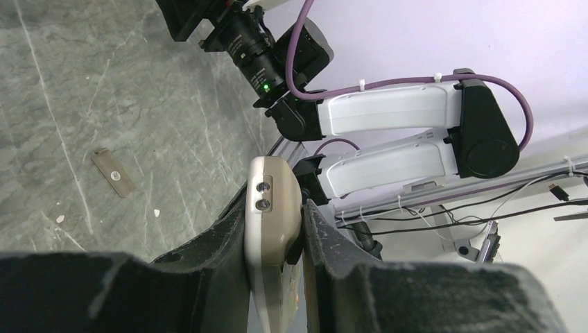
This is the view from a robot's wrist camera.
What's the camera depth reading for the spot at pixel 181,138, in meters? 0.454 meters
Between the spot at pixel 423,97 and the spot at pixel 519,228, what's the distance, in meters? 0.815 meters
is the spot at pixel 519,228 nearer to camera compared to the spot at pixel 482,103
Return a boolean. False
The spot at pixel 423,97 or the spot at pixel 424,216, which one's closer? The spot at pixel 423,97
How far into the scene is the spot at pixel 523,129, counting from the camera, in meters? 0.672 meters
